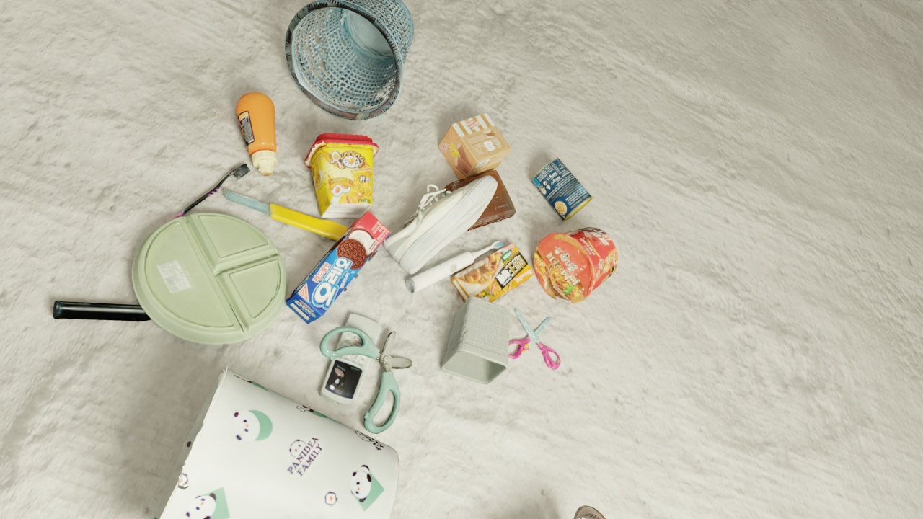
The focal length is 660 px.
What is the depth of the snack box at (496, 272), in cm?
122.2
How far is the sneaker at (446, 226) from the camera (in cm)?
119.5
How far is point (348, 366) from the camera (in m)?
1.04
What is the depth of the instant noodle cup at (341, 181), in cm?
115.0
